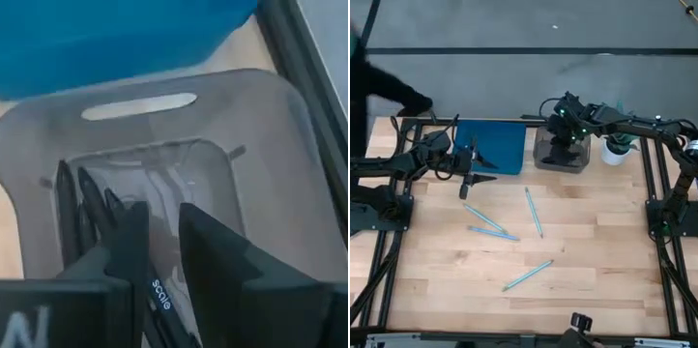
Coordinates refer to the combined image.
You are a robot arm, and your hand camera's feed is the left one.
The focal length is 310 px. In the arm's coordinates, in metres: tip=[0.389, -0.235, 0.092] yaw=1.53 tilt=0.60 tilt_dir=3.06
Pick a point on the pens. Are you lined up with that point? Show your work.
Pens: at (82, 213)
Where the gripper would land, going straight down: (145, 234)
Offset right in the image ≈ -0.041 m
Offset up in the image ≈ 0.013 m
Image right, in the arm's axes = (cos(yaw), sin(yaw)) = (cos(1.53), sin(1.53)) = (0.041, 0.999)
Image up, in the arm's axes = (-sin(yaw), cos(yaw)) = (-0.999, 0.041)
Move = offset right × image right + offset up × image up = -0.041 × (0.041, 0.999) + 0.013 × (-0.999, 0.041) = (-0.015, -0.040) m
Target = tip + move = (0.389, -0.235) + (-0.015, -0.040) = (0.374, -0.275) m
Length of the move = √((-0.015)² + (-0.040)²) = 0.043 m
Lined up (within 0.02 m)? 0.043 ≥ 0.02, so no
